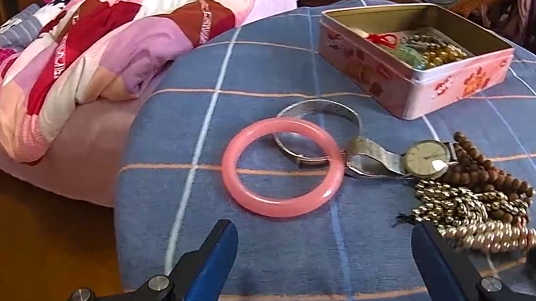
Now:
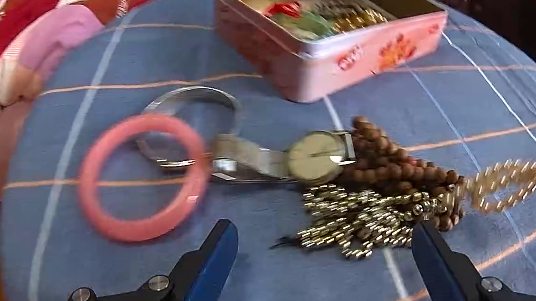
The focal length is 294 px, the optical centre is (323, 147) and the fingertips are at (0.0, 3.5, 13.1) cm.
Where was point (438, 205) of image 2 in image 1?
[513, 208]
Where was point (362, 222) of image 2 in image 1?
[461, 212]
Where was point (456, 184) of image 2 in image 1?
[527, 193]
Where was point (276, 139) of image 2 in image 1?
[392, 146]
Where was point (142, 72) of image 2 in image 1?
[260, 83]
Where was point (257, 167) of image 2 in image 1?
[385, 164]
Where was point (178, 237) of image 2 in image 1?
[317, 216]
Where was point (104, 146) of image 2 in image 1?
[243, 141]
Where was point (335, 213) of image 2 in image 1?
[441, 204]
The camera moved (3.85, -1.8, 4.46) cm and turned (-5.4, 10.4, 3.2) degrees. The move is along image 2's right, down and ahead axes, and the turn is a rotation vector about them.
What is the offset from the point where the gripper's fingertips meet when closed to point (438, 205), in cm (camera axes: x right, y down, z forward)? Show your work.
Match in image 1: (513, 208)
Lens distortion: too large to triangulate
Depth ≈ 14.2 cm
Right of the camera ≈ 6.0 cm
Down from the camera ≈ 3.0 cm
From the fingertips = (right, down, depth) − fingertips = (6.0, 3.0, 14.2) − (0.0, 3.5, 13.1) = (6.0, -0.5, 1.1) cm
If I closed now, would that point be between the fingertips? no
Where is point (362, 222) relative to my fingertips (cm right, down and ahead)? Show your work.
Match in image 1: (461, 212)
Lens distortion: noticeable, but triangulation still works here
Corrected for the turn = (461, 212) rotated by (5.4, -10.4, -3.2) degrees = (401, 174)
Parallax in y = 174 − 222 = -48 px
Pixels from centre = 174 − 147 = 27 px
Depth = (focal length × move down − pixels from centre × move ahead) / parallax = (294 × (-1.8) − 27 × 4.46) / (-48) = (-529.2 − 120.42) / (-48) = -649.62 / (-48) = 13.5 cm
Right of the camera ≈ 1.8 cm
Down from the camera ≈ 3.6 cm
From the fingertips = (right, down, depth) − fingertips = (1.8, 3.6, 13.5) − (0.0, 3.5, 13.1) = (1.8, 0.1, 0.4) cm
If I closed now, would that point be between the fingertips? yes
